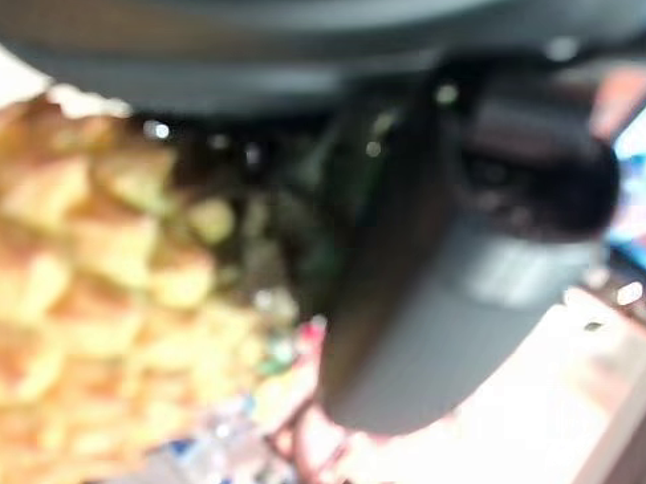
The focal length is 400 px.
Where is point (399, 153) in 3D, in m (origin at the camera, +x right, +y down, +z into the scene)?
(0.011, -0.013, 0.059)

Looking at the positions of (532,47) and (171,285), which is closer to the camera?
(532,47)

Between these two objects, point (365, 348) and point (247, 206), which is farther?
point (247, 206)

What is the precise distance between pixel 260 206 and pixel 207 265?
17mm

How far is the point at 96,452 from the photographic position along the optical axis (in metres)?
0.10

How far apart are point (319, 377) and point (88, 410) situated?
53 mm

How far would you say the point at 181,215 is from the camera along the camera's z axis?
8.5 centimetres

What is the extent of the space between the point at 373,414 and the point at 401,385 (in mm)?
13

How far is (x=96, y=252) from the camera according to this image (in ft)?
0.26

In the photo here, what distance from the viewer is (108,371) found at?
85mm

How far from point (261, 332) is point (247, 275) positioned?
1.5 centimetres

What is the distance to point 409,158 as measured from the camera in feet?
0.19

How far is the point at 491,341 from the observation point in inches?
2.39

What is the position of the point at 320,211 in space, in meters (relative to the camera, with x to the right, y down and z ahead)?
(-0.001, -0.006, 0.084)

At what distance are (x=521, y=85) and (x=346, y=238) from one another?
0.132 feet

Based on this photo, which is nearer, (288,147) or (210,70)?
(210,70)

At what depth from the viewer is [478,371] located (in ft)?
0.22

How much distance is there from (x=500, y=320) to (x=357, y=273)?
23 mm

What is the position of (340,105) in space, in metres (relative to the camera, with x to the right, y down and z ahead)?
(0.003, -0.021, 0.063)

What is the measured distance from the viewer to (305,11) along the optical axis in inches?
1.87

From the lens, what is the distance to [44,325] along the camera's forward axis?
7.7 cm
